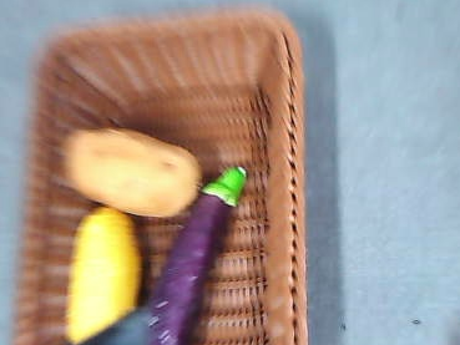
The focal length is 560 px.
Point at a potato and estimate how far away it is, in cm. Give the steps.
Pixel: (125, 170)
Edge pixels: (116, 208), (142, 135)
Span in the image = √((142 − 116)² + (208 − 135)²) = 77 px
True span ≈ 5.4 cm
Depth = focal length × true span ÷ span in the image = 560 × 5.4 ÷ 77 = 39.3 cm
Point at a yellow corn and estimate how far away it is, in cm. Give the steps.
Pixel: (105, 265)
Edge pixels: (71, 273), (138, 280)
Span in the image = √((138 − 71)² + (280 − 273)²) = 67 px
True span ≈ 4.4 cm
Depth = focal length × true span ÷ span in the image = 560 × 4.4 ÷ 67 = 36.8 cm
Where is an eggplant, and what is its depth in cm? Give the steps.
Pixel: (177, 292)
Edge pixels: (161, 272), (202, 286)
Span in the image = √((202 − 161)² + (286 − 272)²) = 43 px
True span ≈ 2.9 cm
Depth = focal length × true span ÷ span in the image = 560 × 2.9 ÷ 43 = 37.8 cm
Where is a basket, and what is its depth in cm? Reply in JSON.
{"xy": [207, 82], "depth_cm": 43.9}
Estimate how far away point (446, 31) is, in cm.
44.6
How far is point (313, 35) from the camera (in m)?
0.456
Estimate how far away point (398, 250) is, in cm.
41.4
